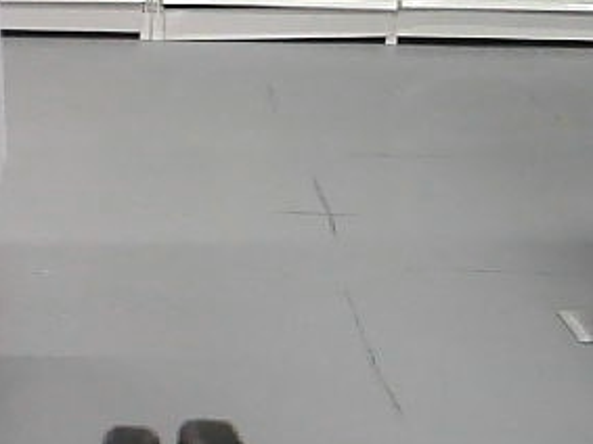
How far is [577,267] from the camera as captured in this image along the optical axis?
7.707 ft

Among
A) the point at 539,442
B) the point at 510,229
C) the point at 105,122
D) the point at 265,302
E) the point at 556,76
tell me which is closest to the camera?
the point at 539,442

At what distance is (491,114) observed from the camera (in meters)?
3.285

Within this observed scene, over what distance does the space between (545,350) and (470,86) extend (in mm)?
1673

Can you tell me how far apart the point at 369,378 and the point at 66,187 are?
102.7 centimetres

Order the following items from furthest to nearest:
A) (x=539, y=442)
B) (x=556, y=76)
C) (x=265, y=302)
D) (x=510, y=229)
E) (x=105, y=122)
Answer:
(x=556, y=76), (x=105, y=122), (x=510, y=229), (x=265, y=302), (x=539, y=442)

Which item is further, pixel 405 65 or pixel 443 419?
pixel 405 65

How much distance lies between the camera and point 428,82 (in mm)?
3549

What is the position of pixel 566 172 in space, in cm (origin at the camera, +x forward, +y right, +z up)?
(286.9, 71.1, 13.0)

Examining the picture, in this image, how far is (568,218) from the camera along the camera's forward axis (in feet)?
8.516

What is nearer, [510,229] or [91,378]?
[91,378]

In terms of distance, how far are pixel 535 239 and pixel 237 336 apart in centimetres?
84.6

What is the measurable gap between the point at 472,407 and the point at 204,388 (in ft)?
1.503

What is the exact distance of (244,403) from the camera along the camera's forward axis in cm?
175.4

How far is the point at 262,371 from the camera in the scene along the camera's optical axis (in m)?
1.849

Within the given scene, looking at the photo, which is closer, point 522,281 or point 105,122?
point 522,281

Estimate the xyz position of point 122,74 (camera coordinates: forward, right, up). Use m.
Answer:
(3.425, -0.581, 0.496)

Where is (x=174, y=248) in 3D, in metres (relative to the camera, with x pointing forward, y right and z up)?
(2.275, -0.269, -0.059)

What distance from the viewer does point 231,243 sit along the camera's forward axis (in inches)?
90.96

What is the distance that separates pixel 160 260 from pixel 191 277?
0.101 m

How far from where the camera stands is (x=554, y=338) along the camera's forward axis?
2.053 metres

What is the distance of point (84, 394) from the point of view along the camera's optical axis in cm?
173.4

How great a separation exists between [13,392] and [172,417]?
28.1cm
